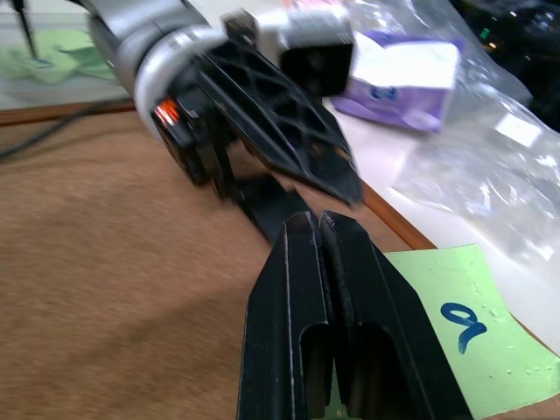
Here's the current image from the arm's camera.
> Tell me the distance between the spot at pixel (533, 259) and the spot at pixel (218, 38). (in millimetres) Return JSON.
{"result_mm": 289}
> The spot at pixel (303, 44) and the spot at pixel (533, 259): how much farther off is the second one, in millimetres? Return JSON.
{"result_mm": 121}
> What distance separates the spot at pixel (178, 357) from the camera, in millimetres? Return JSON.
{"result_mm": 155}
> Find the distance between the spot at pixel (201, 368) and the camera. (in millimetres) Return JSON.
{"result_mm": 153}
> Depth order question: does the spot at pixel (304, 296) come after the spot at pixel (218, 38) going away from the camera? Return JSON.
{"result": false}
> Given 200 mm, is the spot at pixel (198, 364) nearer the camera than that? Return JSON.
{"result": true}
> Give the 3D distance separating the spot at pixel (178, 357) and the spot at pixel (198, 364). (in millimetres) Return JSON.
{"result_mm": 9}
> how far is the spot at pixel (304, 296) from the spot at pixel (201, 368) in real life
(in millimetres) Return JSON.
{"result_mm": 113}
